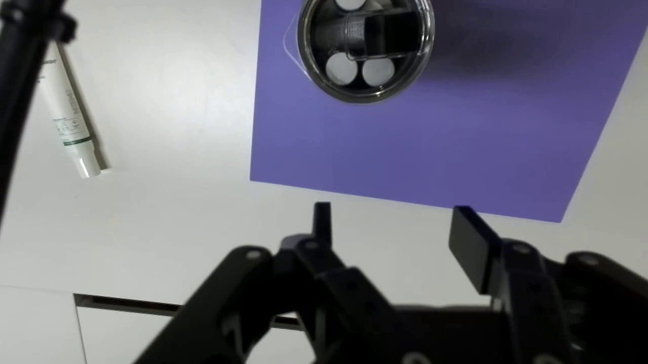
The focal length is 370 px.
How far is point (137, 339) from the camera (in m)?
0.473
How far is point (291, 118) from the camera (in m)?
0.355
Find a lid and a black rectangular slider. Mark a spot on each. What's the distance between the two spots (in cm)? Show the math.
Lid: pixel (364, 96), depth ≈ 25.4 cm
Black rectangular slider: pixel (392, 33), depth ≈ 23.6 cm
Difference in the image plane ≈ 3.9 cm
Depth difference = 25.4 - 23.6 = 1.8 cm
Straight-line distance = √(difference in the image plane² + depth difference²) = √(3.9² + 1.8²) = 4.3 cm
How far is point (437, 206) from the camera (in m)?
0.391
